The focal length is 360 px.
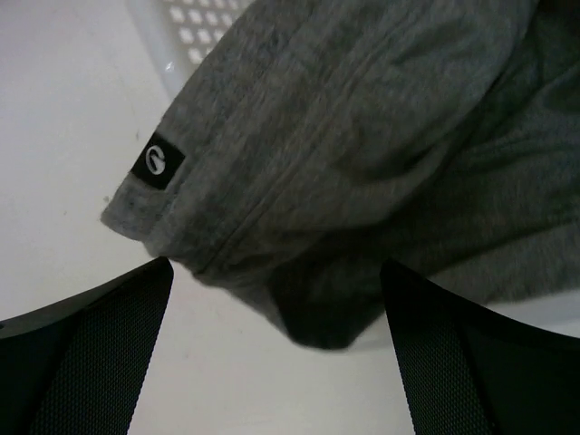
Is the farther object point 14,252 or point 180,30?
point 14,252

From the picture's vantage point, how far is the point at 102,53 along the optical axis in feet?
0.92

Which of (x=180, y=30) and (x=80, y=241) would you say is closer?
(x=180, y=30)

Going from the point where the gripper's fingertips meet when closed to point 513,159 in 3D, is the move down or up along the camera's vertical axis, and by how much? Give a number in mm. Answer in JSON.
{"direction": "up", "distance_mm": 51}

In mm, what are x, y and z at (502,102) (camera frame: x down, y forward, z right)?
(-66, 194, 117)

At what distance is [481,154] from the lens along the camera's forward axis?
0.19 m

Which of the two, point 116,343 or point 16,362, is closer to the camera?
point 16,362

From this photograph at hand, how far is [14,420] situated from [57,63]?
1.040 ft

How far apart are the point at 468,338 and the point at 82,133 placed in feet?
1.12

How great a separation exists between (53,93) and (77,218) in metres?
0.12

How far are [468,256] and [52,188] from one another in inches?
14.39

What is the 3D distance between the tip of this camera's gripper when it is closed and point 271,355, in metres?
0.23

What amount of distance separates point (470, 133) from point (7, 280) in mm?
489

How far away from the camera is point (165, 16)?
0.541ft

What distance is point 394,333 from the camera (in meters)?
0.13

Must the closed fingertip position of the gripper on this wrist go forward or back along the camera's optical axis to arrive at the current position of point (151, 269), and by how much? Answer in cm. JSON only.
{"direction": "back", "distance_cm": 2.0}

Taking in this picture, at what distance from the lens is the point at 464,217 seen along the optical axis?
0.19 metres

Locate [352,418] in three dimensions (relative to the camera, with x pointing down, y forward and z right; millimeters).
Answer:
(195, 352, 62)

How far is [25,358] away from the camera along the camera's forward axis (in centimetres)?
6.7

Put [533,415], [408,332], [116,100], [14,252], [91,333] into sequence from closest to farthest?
1. [533,415]
2. [91,333]
3. [408,332]
4. [116,100]
5. [14,252]

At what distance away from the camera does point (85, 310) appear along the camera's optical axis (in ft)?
0.29

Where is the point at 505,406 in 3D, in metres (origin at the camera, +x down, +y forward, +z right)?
(0.034, 0.065, 0.040)

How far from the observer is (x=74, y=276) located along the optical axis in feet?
1.24

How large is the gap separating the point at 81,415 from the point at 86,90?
0.29 meters

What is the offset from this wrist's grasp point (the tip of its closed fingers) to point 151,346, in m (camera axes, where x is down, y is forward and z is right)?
(0.027, -0.025, -0.043)

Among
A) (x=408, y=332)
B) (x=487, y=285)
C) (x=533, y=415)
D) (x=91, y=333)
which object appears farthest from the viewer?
(x=487, y=285)

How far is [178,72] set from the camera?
0.551 ft
